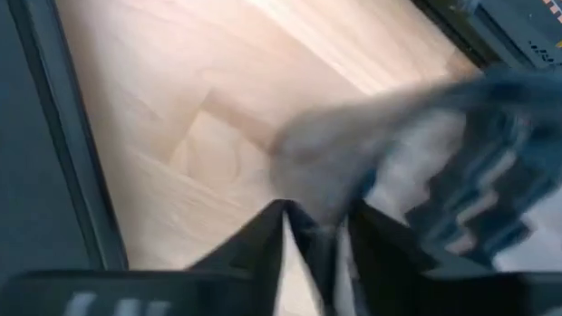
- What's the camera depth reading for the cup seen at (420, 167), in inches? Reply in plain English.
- The depth of the cup seen at (420, 167) is 7.4 inches.
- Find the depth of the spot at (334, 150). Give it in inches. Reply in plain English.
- Looking through the camera, the spot at (334, 150) is about 6.7 inches away.
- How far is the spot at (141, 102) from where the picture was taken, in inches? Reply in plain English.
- From the viewpoint of this photo, the spot at (141, 102) is 5.7 inches away.
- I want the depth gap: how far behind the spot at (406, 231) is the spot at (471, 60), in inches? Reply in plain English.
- Relative to the camera, the spot at (471, 60) is deeper than the spot at (406, 231) by 4.4 inches.
